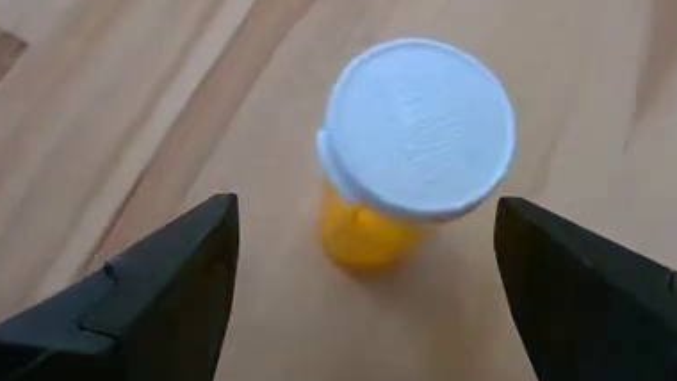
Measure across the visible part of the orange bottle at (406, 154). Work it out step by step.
Physical size ≈ 2.6 cm
Edges: (319, 154), (512, 154)
Size in pixels = 512 − 319 = 193 px
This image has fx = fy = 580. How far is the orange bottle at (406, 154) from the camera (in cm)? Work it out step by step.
Distance = focal length × physical size ÷ size in pixels = 580 × 2.6 ÷ 193 = 7.8 cm
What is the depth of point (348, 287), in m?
0.132
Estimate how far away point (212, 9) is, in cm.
15.8
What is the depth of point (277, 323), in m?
0.128
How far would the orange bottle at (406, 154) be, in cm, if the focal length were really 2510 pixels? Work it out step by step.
Distance = focal length × physical size ÷ size in pixels = 2510 × 2.6 ÷ 193 = 33.8 cm
